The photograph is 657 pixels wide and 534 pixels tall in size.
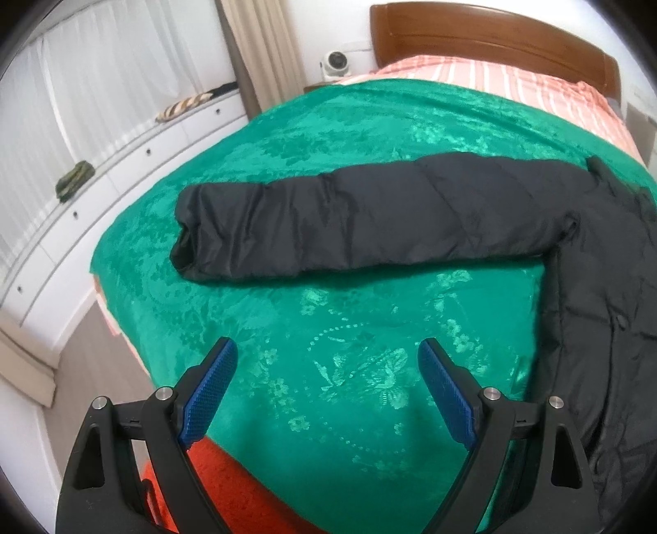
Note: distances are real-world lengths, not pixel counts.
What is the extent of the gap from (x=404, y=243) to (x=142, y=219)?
1.336 feet

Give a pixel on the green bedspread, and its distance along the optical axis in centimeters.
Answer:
(328, 349), 17.5 centimeters

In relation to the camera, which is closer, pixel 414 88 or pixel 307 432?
pixel 307 432

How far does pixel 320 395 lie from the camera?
155 mm

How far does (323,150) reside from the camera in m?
0.39

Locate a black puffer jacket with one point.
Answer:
[607, 311]

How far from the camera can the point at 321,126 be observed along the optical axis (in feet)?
1.54

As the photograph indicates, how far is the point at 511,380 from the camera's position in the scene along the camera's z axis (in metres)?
0.13

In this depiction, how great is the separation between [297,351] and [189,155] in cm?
185.1

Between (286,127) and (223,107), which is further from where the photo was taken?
(223,107)

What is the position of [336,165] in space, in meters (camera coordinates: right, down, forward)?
(0.016, -0.157, 0.352)

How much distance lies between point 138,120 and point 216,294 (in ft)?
7.66

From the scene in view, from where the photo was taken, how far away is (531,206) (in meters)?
0.18

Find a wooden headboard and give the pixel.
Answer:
(492, 29)

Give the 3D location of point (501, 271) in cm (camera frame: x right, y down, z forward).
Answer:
(15.2, -0.1, 18.3)

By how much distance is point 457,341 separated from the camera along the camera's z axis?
15.8cm

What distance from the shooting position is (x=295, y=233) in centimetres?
22.3

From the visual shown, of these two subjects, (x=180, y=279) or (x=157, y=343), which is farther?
(x=180, y=279)

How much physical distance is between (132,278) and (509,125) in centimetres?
79.0

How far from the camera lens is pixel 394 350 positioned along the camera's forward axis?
0.542 ft
